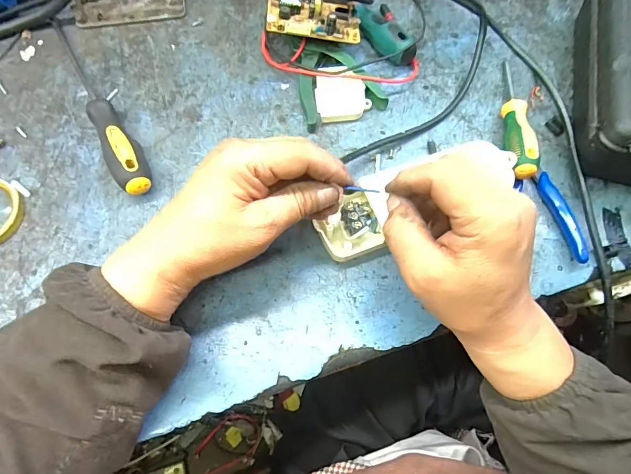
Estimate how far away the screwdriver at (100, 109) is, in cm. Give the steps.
Opposite edges: (56, 19), (136, 196)
True span across the line of sight ≈ 19.1 cm
Apparent span = √((136 - 56)² + (196 - 19)²) = 194 px
Focal length ≈ 390 px
Distance = focal length · true span / apparent span = 390 · 19.1 / 194 = 38.4 cm
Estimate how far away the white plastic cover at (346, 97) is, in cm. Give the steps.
Opposite edges: (315, 101), (371, 101)
True span across the line of sight ≈ 5.7 cm
Apparent span = 371 - 315 = 56 px
Distance = focal length · true span / apparent span = 390 · 5.7 / 56 = 39.7 cm
